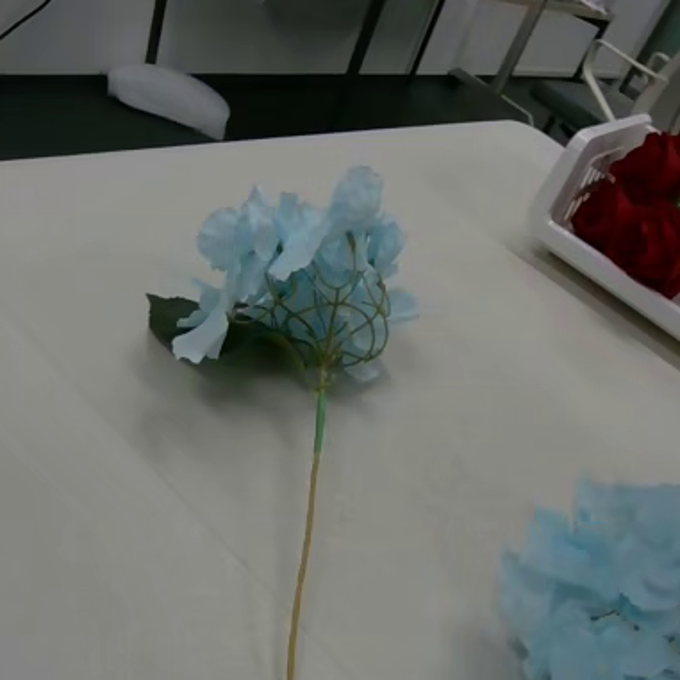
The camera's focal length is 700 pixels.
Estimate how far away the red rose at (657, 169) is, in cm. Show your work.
Physical size ~ 6.7 cm
Edge pixels: (640, 147), (679, 196)
Apparent size = sqrt((679 - 640)**2 + (196 - 147)**2) = 63 px
Depth = focal length * physical size / apparent size = 700 * 6.7 / 63 = 74.4 cm
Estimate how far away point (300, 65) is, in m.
2.84
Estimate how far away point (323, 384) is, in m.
0.41
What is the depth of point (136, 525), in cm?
32.0
